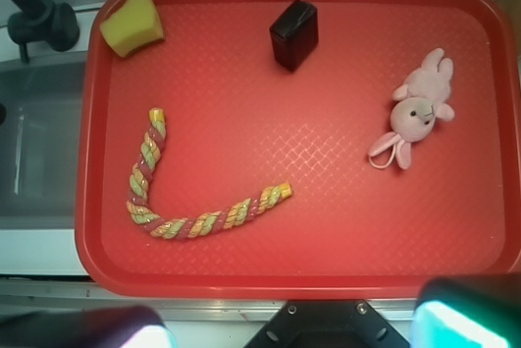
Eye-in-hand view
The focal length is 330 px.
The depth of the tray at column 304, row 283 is 275 millimeters.
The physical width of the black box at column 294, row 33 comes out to 52 millimeters.
